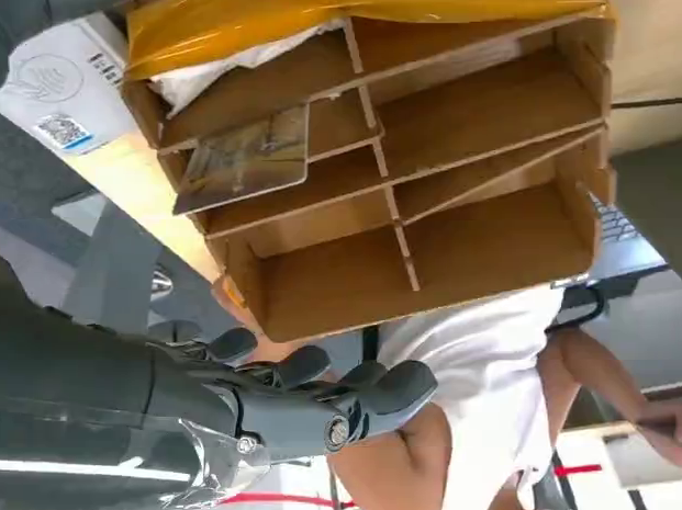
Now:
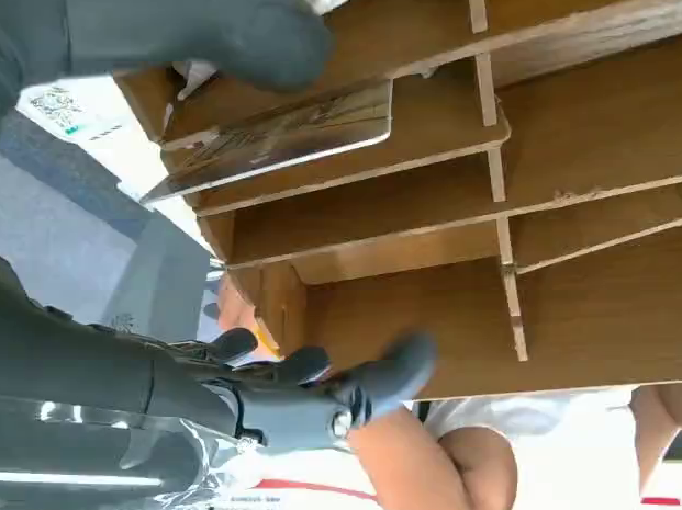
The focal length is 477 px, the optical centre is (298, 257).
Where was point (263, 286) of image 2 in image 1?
[228, 260]
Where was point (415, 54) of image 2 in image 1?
[319, 87]
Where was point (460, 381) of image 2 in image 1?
[375, 312]
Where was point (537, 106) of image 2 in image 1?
[404, 116]
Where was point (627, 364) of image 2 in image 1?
[481, 284]
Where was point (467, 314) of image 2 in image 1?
[377, 265]
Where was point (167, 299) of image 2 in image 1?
[113, 320]
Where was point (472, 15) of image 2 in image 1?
[353, 63]
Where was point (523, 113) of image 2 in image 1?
[396, 120]
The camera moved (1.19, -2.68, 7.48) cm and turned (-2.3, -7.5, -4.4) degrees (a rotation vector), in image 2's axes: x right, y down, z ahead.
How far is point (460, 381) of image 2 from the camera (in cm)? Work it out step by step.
In image 1: (375, 312)
Lens distortion: small
Corrected for the turn = (375, 312) rotated by (2.3, 7.5, 4.4) degrees = (436, 302)
Parallax in y = 302 - 381 = -79 px
Pixels from centre = 302 - 257 = 45 px
Depth = (focal length * move down - pixels from centre * move ahead) / parallax = (477 * (-2.68) - 45 * 7.48) / (-79) = (-1278.36 - 336.6) / (-79) = -1614.96 / (-79) = 20.4 cm
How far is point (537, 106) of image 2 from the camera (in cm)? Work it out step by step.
In image 1: (404, 116)
Lens distortion: small
Corrected for the turn = (404, 116) rotated by (2.3, 7.5, 4.4) degrees = (486, 100)
Parallax in x = 486 - 537 = -51 px
Pixels from centre = 486 - 298 = 188 px
Depth = (focal length * move right - pixels from centre * move ahead) / parallax = (477 * 1.19 - 188 * 7.48) / (-51) = (567.63 - 1406.24) / (-51) = -838.61 / (-51) = 16.4 cm
